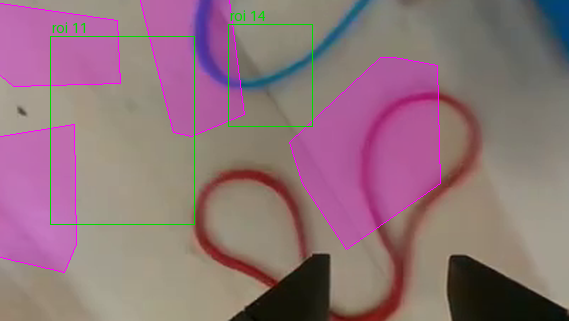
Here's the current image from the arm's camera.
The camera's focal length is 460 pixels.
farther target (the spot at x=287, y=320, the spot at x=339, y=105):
The spot at x=339, y=105
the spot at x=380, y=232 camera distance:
14.3cm
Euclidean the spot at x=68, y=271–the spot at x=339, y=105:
10.7cm
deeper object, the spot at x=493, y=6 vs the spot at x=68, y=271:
The spot at x=68, y=271
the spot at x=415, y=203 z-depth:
13.9cm
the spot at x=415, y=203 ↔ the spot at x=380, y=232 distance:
1.4cm
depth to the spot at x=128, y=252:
15.8cm
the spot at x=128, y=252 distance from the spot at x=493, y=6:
13.5cm
